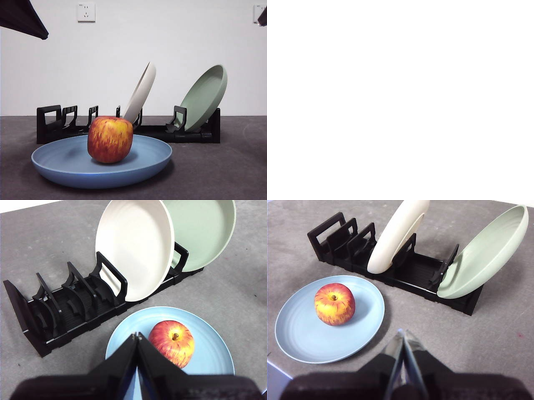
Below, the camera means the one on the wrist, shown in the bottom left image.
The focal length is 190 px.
Prompt: What's the spatial distance between the cream-white plate at pixel x=134, y=245 and the spot at x=37, y=356, in centimeters? Return JSON.
Response: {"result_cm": 25.9}

Prompt: Estimate the distance between the camera and the spot at x=37, y=356. Measure in centimeters. Return JSON.
Response: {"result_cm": 31.4}

Prompt: Which sits closer to the camera, the blue plate at pixel x=208, y=341 or the sage-green plate at pixel x=204, y=229, in this frame? Return JSON.
Response: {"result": "blue plate"}

Prompt: The cream-white plate at pixel x=134, y=245 — depth, in centimeters? Return JSON.
Response: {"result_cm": 36.4}

Prompt: Report the depth value at the spot at x=71, y=301. Measure in centimeters. Return JSON.
Response: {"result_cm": 37.3}

Prompt: What's the range from the camera to the spot at x=121, y=300, in centimeters? Return JSON.
Response: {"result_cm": 35.8}

